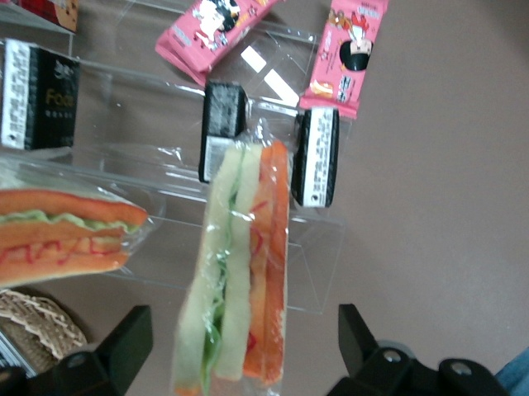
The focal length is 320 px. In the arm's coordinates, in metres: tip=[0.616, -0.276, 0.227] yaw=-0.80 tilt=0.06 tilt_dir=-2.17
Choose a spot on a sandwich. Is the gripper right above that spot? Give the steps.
Sandwich: pixel (240, 273)
Where the gripper would land: (248, 303)
Offset right in the image ≈ -0.004 m
Offset up in the image ≈ 0.011 m
Image right, in the arm's axes = (cos(yaw), sin(yaw)) = (cos(-0.80), sin(-0.80)) = (0.697, -0.717)
Image up, in the arm's axes = (-sin(yaw), cos(yaw)) = (0.717, 0.697)
Move = offset right × image right + offset up × image up = -0.004 × (0.697, -0.717) + 0.011 × (0.717, 0.697) = (0.005, 0.011) m
Target = tip + move = (0.616, -0.276) + (0.005, 0.011) = (0.621, -0.265) m
Length of the move = √(0.005² + 0.011²) = 0.012 m
Lined up (within 0.02 m)? 0.012 < 0.02, so yes
